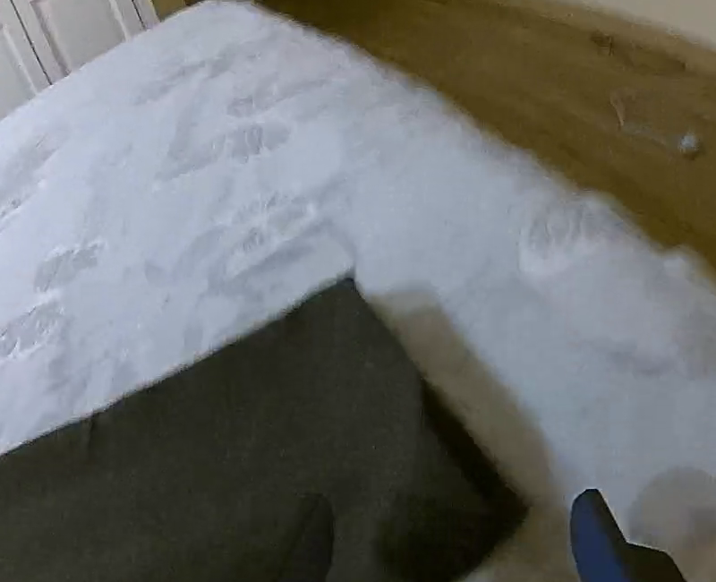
<question>For my depth test, please say which of point (559,210) and point (656,165) is the farther object.</question>
<answer>The farther one is point (656,165).</answer>
<question>For my depth test, please say which of point (233,247) and point (456,555) is the farther object.</question>
<answer>The farther one is point (233,247).</answer>
<question>For my depth test, please say which of point (488,141) and point (133,459) is the farther object.</question>
<answer>The farther one is point (488,141).</answer>
<question>For this image, determine the depth of point (54,31). Answer in cm.</question>
<answer>I'd estimate 166.5 centimeters.</answer>
<question>In three-dimensional space, how far apart are point (656,165) and point (54,31) (cm)?</question>
<answer>About 200.7 centimeters apart.</answer>
<question>Could you tell me how far apart point (559,210) and point (456,555) really are (cm)?</question>
<answer>~14.4 centimeters</answer>
